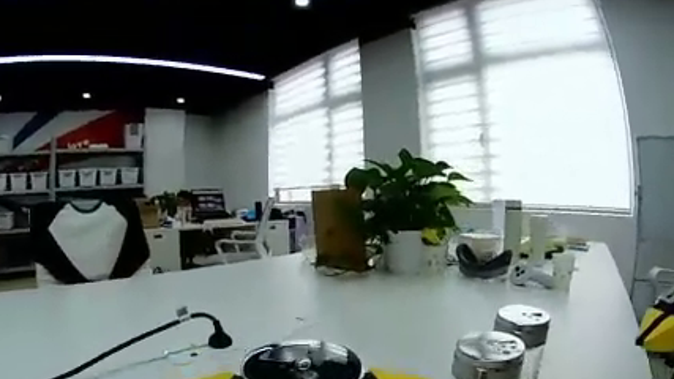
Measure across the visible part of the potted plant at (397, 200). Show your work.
Real size ≈ 33.2 cm
Edge pixels: (357, 168), (444, 237)
Apparent size = √((444 - 357)² + (237 - 168)²) = 111 px
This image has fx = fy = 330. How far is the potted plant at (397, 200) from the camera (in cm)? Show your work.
Distance from the camera = focal length · real size / apparent size = 330 · 33.2 / 111 = 98.7 cm
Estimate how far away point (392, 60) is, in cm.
270.3
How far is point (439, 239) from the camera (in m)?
0.908
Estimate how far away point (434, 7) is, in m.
2.261
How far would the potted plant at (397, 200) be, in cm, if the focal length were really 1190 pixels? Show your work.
Distance from the camera = focal length · real size / apparent size = 1190 · 33.2 / 111 = 355.9 cm
